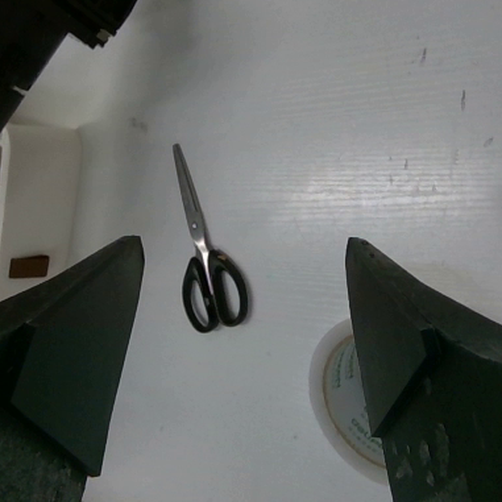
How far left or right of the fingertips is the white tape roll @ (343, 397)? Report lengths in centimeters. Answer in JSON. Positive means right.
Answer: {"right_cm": 5.6}
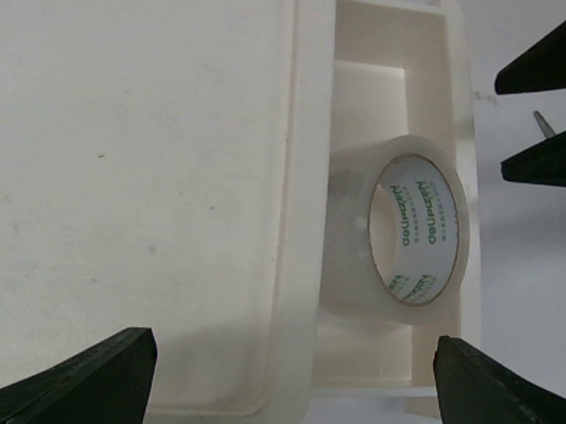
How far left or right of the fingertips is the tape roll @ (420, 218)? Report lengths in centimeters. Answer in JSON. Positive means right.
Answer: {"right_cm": 6.8}
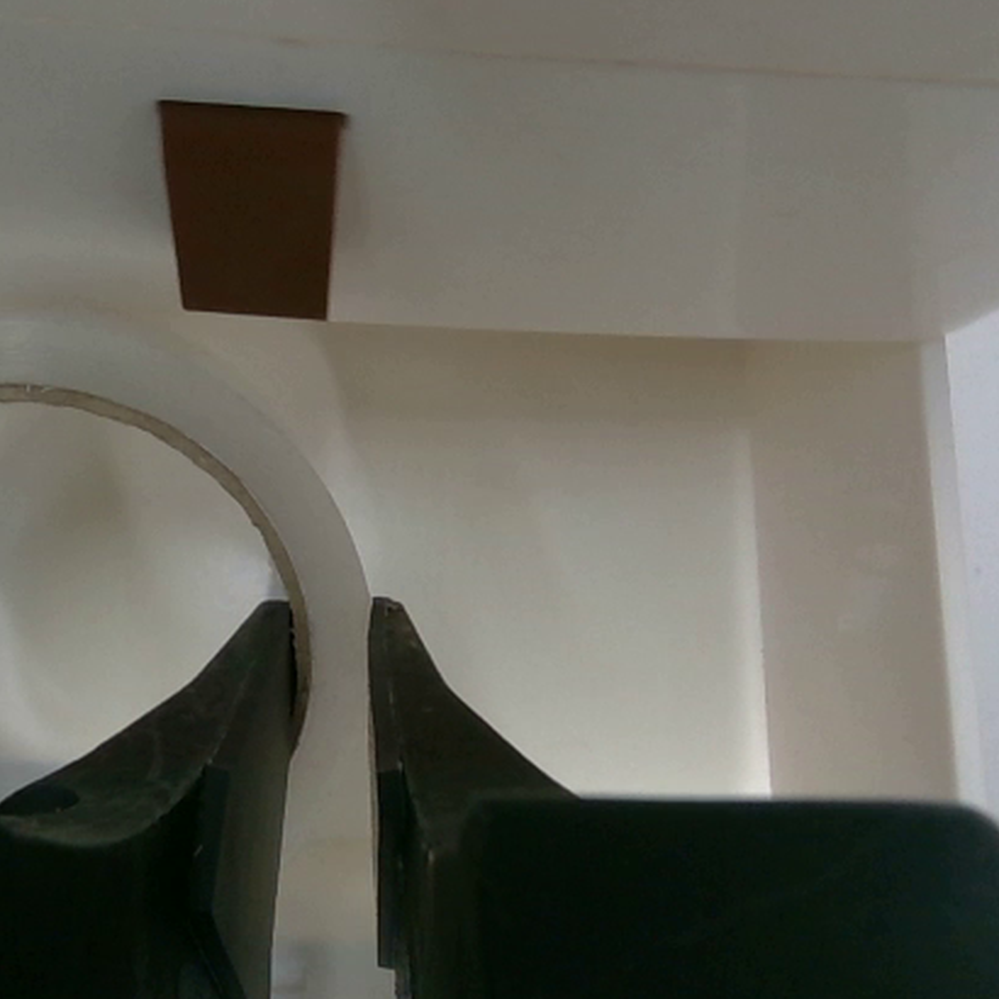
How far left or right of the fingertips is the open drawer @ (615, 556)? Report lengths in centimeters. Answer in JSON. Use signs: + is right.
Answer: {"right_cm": 6.5}
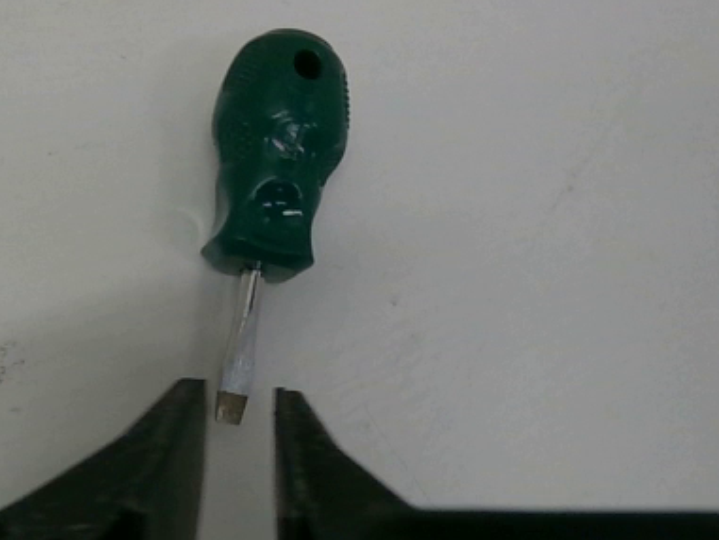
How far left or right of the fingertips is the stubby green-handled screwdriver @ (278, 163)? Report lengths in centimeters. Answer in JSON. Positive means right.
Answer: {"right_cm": 0.9}
